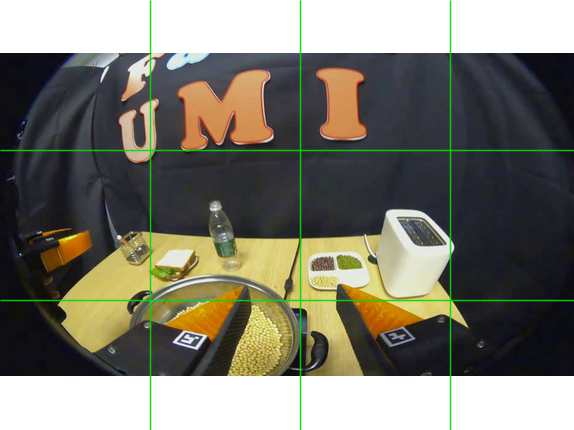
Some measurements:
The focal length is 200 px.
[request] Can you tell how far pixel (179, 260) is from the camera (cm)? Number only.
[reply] 54.8
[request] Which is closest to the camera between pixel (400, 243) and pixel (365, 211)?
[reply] pixel (400, 243)
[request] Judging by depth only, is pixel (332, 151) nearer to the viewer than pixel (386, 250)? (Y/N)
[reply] N
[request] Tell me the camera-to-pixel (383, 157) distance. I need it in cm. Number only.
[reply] 60.0
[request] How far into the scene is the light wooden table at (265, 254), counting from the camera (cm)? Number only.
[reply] 65.1
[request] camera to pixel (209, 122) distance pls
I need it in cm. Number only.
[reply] 57.9
